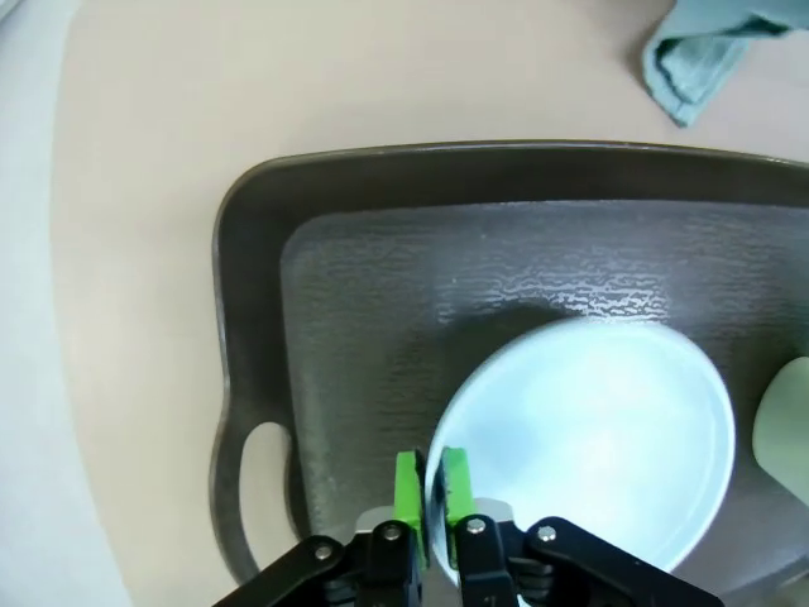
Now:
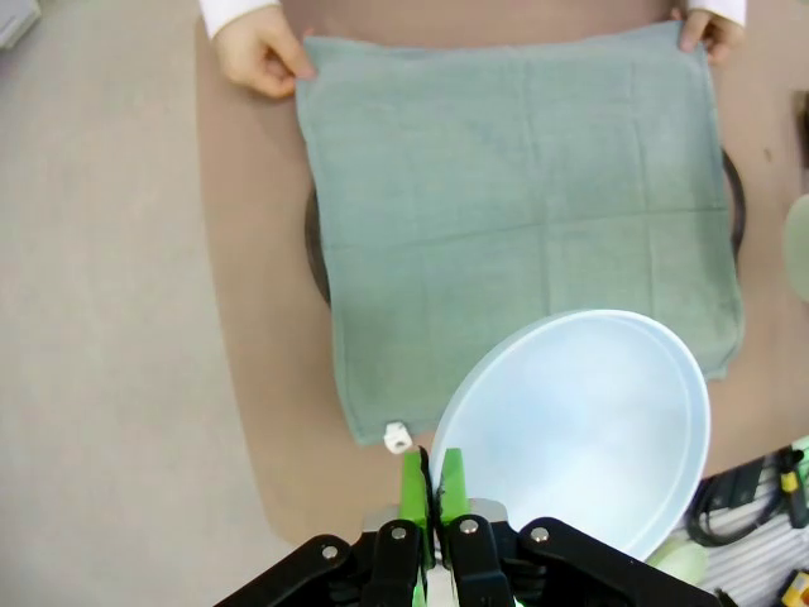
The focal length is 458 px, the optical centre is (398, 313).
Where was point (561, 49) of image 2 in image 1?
[763, 143]
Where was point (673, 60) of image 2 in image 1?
out of view
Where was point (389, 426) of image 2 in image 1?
out of view
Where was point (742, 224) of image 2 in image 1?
out of view
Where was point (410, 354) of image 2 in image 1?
out of view
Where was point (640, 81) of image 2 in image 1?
out of view
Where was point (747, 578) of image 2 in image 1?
out of view
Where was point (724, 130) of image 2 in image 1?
out of view
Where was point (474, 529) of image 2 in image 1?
on the gripper
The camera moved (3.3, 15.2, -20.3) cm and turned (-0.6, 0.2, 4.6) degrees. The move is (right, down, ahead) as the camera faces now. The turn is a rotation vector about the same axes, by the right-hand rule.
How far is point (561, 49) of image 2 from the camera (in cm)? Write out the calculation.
Match in image 1: (763, 143)
Lens distortion: too large to triangulate
Depth by eye ≈ 39.1 cm
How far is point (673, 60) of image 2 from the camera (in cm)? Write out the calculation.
Match in image 1: out of view, so can't triangulate
Depth by eye ≈ 40.2 cm
